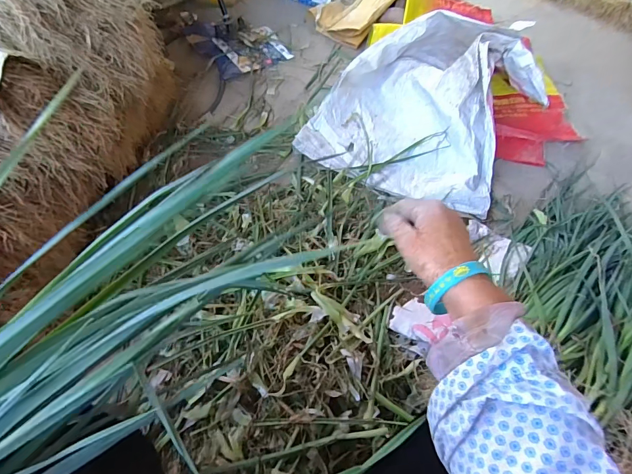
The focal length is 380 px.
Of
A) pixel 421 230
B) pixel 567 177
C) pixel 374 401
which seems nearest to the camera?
pixel 421 230

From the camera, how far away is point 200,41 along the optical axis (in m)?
1.26

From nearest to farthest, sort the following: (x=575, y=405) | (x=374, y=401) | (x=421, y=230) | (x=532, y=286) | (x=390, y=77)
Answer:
1. (x=575, y=405)
2. (x=421, y=230)
3. (x=374, y=401)
4. (x=532, y=286)
5. (x=390, y=77)

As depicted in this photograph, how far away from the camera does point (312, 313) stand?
2.402 ft

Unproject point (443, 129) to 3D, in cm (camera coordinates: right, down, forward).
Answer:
(35.9, -30.4, 104.5)

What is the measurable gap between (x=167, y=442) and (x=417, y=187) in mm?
804

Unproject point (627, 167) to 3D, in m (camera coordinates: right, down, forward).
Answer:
(0.946, -0.212, 1.118)

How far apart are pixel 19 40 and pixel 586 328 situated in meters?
1.10

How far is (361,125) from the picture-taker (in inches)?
42.94

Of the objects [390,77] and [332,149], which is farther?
[390,77]

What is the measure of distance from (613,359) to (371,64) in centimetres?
94.6

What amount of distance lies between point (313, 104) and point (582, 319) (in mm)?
865

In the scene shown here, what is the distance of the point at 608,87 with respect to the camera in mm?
1199

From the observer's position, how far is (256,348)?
2.270 ft

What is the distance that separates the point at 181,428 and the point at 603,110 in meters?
1.49

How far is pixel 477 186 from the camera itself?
3.284ft

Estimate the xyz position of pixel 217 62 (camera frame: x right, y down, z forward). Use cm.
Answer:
(-31.1, -55.2, 119.0)

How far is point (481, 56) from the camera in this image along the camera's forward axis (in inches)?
39.43

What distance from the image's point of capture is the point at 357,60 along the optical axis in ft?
3.69

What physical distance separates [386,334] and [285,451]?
0.892 feet

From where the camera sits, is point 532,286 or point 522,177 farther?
point 522,177

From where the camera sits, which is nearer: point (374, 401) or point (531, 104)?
point (374, 401)

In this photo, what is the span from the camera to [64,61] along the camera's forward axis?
0.66m
